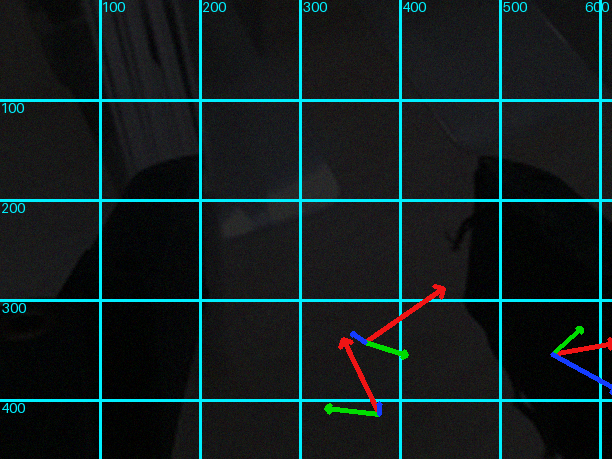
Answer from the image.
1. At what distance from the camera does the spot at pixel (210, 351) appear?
Its depth is about 10 in.
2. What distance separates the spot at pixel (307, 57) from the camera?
The spot at pixel (307, 57) sits about 13 in away.
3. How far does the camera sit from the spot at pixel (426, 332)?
About 10 in.
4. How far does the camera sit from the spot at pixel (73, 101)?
Approximately 12 in.
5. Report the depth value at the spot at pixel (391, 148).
12 in or so.
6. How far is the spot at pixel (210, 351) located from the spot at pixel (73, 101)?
My estimate is 5 in.
